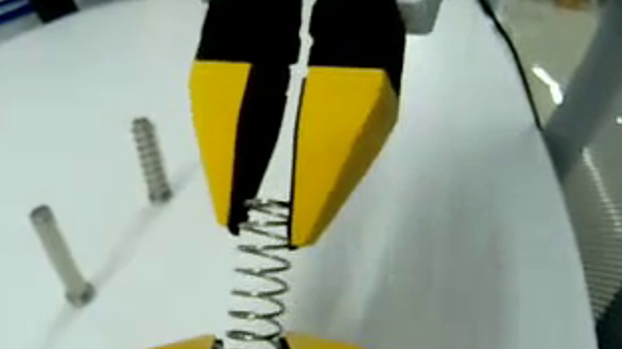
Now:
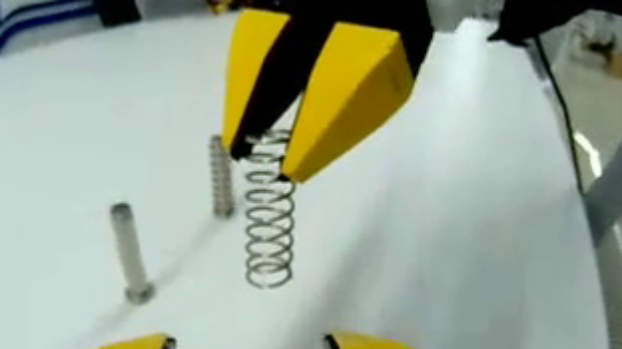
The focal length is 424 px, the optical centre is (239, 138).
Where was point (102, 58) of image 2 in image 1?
[39, 55]
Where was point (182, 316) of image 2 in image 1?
[129, 312]
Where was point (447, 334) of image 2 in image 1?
[406, 298]
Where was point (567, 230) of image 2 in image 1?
[528, 168]
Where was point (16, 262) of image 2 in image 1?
out of view
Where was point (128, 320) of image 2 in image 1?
[72, 324]
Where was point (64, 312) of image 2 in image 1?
[11, 325]
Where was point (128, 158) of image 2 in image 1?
[65, 154]
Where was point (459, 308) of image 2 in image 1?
[417, 267]
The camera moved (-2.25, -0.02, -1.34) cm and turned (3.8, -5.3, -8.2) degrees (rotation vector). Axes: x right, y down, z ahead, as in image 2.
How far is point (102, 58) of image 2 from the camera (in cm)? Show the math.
In image 1: (39, 55)
Lens distortion: too large to triangulate
Depth ≈ 83.4 cm
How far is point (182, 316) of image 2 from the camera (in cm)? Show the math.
In image 1: (129, 312)
Lens distortion: too large to triangulate
Depth ≈ 20.7 cm
